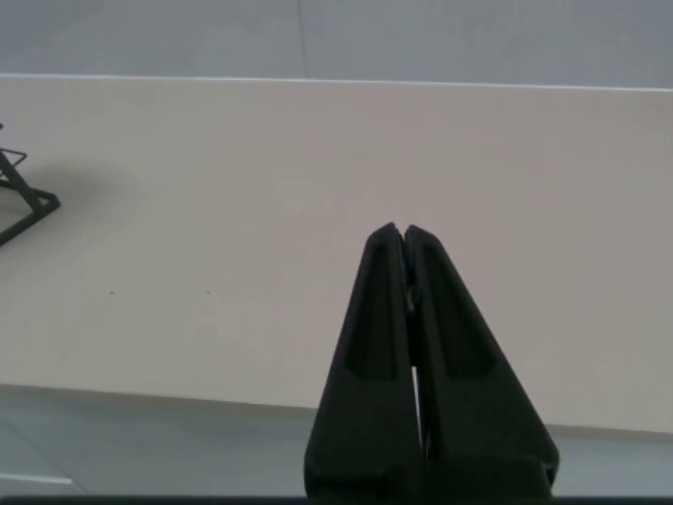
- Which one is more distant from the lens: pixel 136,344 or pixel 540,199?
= pixel 540,199
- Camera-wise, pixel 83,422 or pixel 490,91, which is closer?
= pixel 83,422
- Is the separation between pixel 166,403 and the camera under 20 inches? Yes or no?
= Yes.
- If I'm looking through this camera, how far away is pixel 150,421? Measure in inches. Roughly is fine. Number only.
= 14
